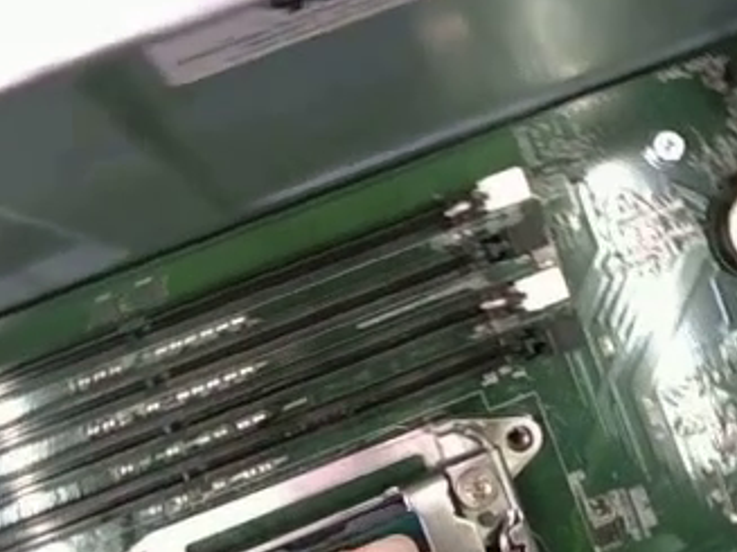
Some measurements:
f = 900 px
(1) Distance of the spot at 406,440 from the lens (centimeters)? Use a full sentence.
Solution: The estimated depth of the spot at 406,440 from the camera is 18.6 cm.
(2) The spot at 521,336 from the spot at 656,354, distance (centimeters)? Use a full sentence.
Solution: distance from the spot at 521,336 to the spot at 656,354 is roughly 3.2 cm
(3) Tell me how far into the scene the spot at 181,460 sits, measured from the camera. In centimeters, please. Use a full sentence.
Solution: Along the camera's viewing axis, the spot at 181,460 is 18.4 cm out.
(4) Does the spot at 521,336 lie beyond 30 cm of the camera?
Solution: Nope
